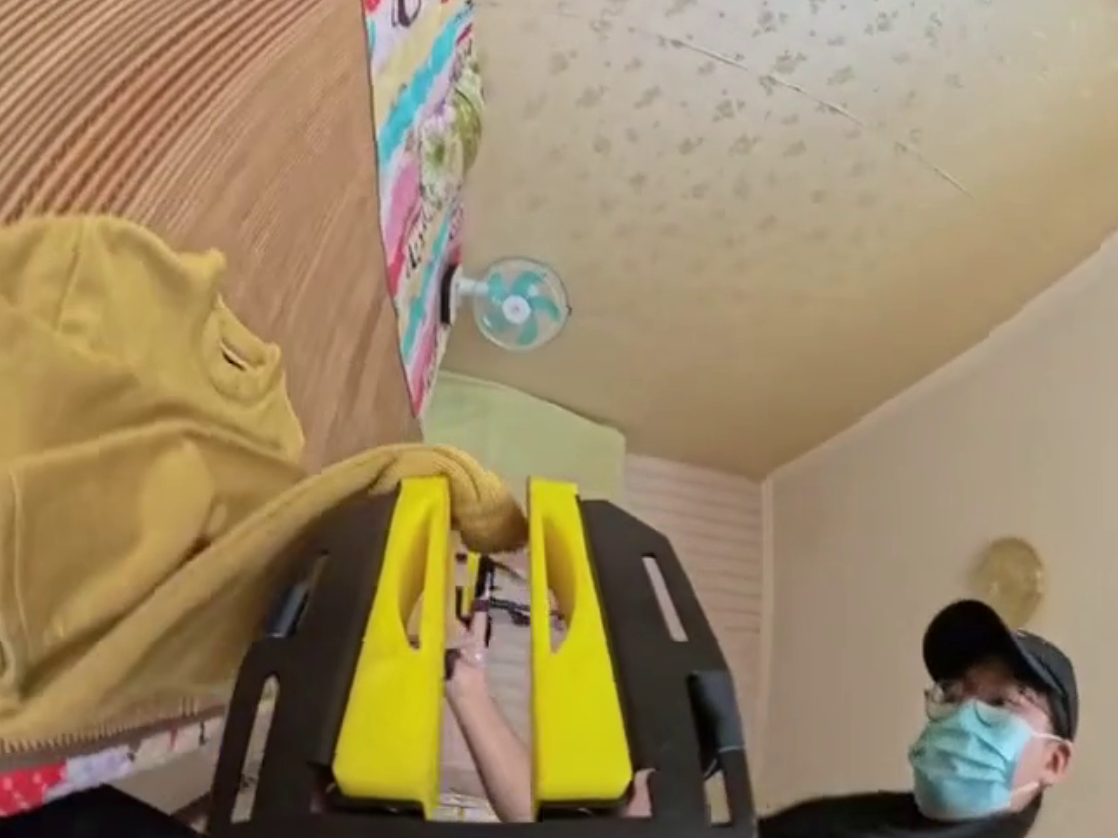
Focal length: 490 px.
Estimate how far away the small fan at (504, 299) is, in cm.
198.8
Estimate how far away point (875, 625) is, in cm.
228.3
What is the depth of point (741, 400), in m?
2.716
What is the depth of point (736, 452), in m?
3.279
